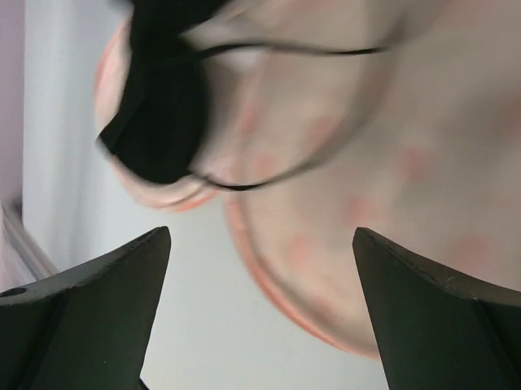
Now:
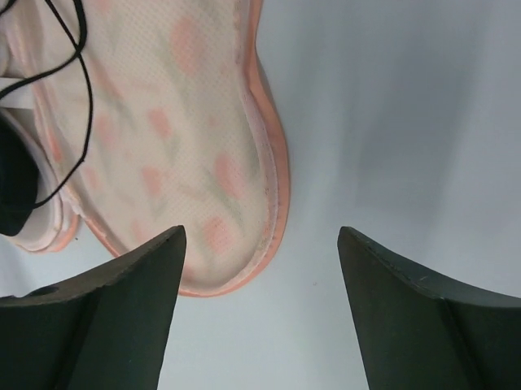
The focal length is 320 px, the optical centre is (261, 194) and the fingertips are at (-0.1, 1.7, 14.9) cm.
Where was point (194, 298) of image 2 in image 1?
[324, 343]
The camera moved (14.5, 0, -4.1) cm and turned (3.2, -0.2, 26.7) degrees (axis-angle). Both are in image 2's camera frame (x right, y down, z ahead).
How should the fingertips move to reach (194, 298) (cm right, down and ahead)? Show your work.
In image 1: (324, 343)
Lens distortion: small
Without the rotation = (324, 343) rotated by (-3.2, 0.2, -26.7) degrees = (393, 319)
Parallax in x = 393 - 194 = 199 px
Pixels from centre = 393 - 261 = 132 px
Depth = (focal length * move right - pixels from centre * move ahead) / parallax = (320 * 14.5 - 132 * (-4.1)) / 199 = (4640 - (-541.2)) / 199 = 5181.2 / 199 = 26.0 cm
Right of the camera = (x - centre x) * depth / focal length = (194 - 261) * 26.0 / 320 = -5.4 cm
Down from the camera = (y - centre y) * depth / focal length = (298 - 194) * 26.0 / 320 = 8.4 cm
From the fingertips = (right, down, depth) - fingertips = (-5.4, 8.4, 26.0) - (-0.1, 1.7, 14.9) = (-5.3, 6.7, 11.1) cm
Is that point where the fingertips would close? no
